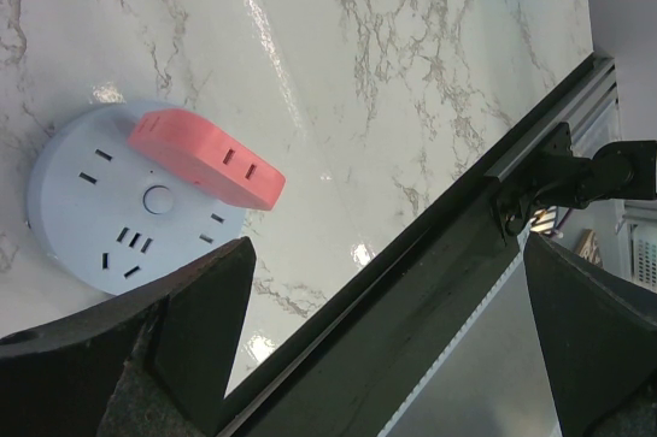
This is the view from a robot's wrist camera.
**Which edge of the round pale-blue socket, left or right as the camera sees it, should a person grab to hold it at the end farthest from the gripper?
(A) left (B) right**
(A)

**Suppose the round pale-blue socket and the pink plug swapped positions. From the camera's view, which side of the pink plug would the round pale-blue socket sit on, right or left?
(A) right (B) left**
(A)

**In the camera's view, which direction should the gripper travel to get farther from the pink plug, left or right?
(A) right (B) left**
(A)

